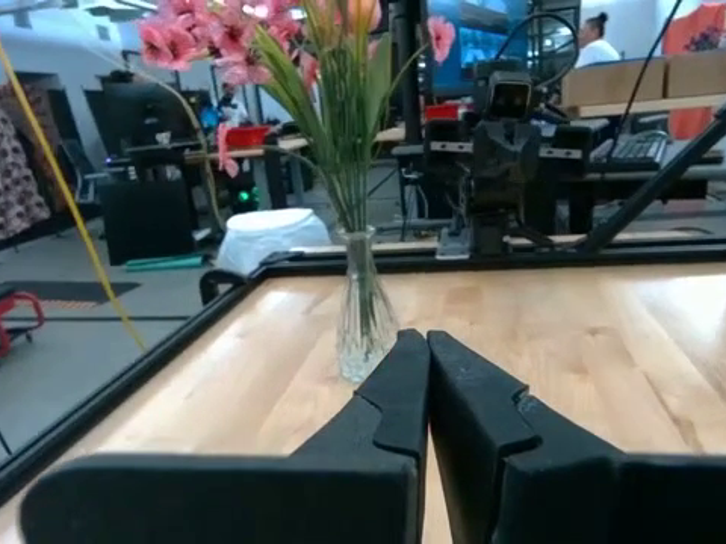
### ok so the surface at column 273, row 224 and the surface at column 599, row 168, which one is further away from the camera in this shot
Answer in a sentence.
That's the surface at column 273, row 224.

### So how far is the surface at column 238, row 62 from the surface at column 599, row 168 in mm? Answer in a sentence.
I'd say 944 mm.

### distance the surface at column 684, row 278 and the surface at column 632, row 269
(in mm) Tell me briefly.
Around 68 mm.

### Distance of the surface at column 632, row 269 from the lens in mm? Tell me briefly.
675 mm, roughly.

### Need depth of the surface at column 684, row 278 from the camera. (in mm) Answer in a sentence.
The surface at column 684, row 278 sits about 620 mm away.

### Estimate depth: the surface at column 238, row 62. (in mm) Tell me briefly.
Depth: 295 mm.

